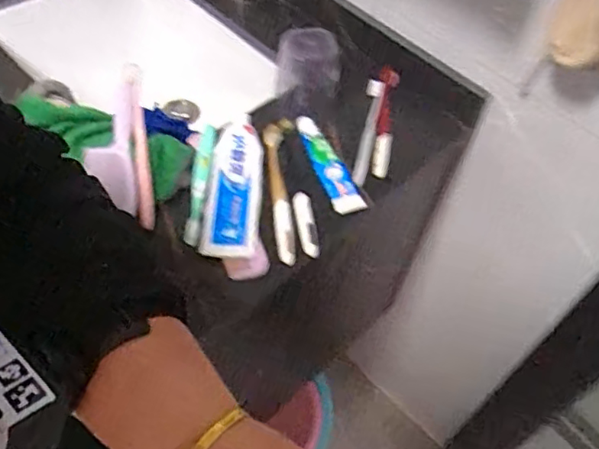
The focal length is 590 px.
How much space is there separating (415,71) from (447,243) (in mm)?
262

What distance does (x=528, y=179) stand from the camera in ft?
2.358

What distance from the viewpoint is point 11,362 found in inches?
11.58

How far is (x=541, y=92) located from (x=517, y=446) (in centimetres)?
52.0

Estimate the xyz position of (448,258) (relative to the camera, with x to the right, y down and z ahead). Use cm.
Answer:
(22.0, 5.0, 87.1)

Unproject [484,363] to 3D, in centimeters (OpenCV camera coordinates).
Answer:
(27.6, 20.7, 88.0)

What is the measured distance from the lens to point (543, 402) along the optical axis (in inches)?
31.47

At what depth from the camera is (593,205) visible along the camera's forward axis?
676mm

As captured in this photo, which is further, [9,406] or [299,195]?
[299,195]

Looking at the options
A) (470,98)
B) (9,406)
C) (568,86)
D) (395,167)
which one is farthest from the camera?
(395,167)

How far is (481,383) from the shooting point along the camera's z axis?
2.907 feet

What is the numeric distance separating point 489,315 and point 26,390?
0.704 m

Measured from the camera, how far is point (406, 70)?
0.745 meters

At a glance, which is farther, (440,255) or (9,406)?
(440,255)

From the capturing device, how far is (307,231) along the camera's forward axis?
60.0cm

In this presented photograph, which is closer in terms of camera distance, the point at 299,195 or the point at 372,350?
the point at 299,195

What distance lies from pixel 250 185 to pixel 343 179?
10.2cm

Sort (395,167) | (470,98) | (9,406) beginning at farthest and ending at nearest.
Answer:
1. (395,167)
2. (470,98)
3. (9,406)

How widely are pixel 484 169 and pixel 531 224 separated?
0.092 metres

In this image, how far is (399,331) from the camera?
96.9cm

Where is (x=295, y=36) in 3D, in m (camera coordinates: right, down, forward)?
(-0.005, -0.208, 0.655)

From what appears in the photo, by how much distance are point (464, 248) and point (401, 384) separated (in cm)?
26.9

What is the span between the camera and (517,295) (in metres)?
0.811
